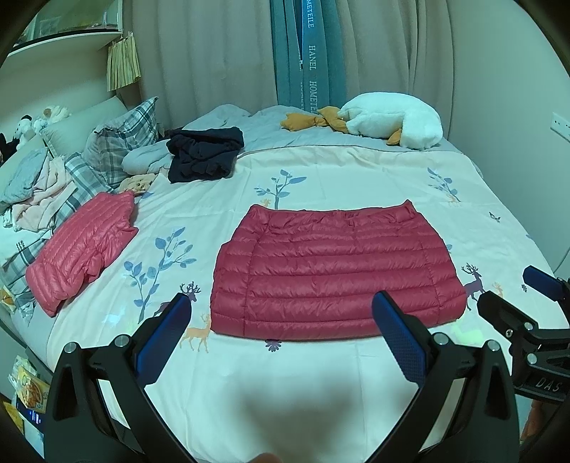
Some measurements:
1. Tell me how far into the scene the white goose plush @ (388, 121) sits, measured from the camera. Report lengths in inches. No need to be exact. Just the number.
30
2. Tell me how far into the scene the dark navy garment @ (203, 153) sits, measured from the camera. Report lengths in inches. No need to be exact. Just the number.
28
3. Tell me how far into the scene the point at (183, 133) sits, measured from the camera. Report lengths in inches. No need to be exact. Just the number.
28
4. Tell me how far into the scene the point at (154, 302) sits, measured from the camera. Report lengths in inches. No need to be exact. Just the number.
15
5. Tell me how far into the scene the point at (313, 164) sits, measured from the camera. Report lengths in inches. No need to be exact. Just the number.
30
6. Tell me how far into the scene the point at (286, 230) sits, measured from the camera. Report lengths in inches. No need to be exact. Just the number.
16
